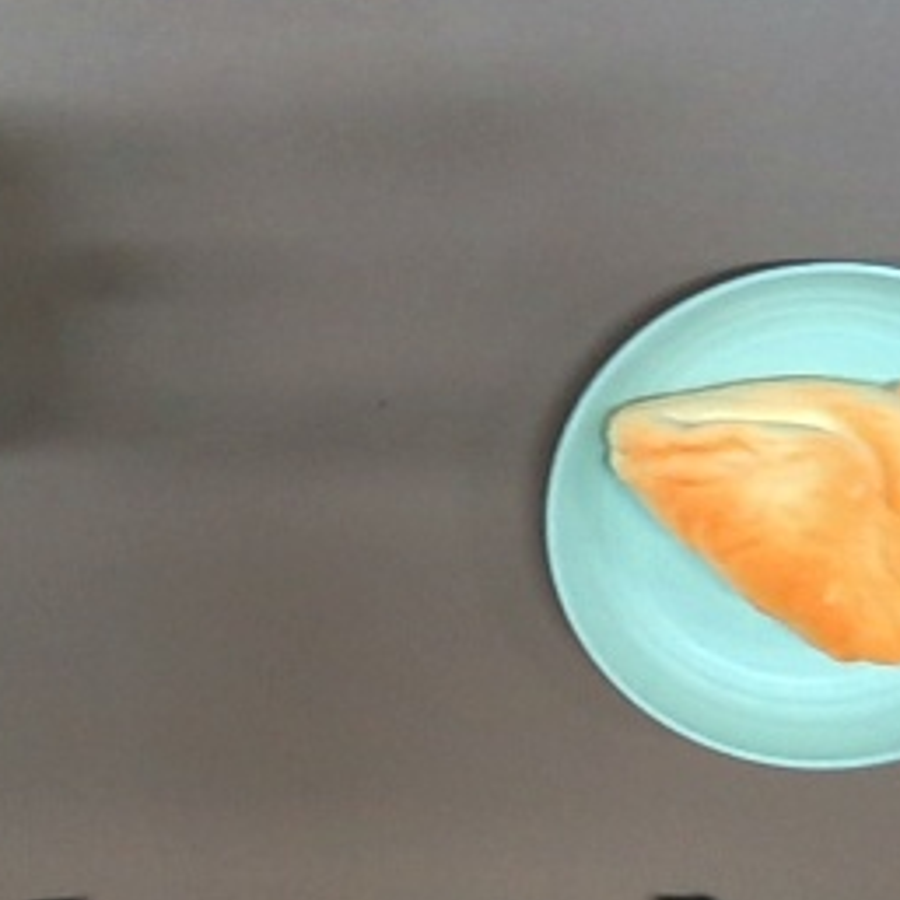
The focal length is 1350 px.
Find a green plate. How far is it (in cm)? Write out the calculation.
Location: (667, 628)
Endpoints: (829, 264), (829, 765)
Span in the image = 765 - 264 = 501 px
Physical span: about 19.5 cm
Distance = focal length * physical span / span in the image = 1350 * 19.5 / 501 = 52.5 cm
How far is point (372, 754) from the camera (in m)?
0.576
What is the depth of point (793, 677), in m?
0.520
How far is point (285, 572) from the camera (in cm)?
55.1
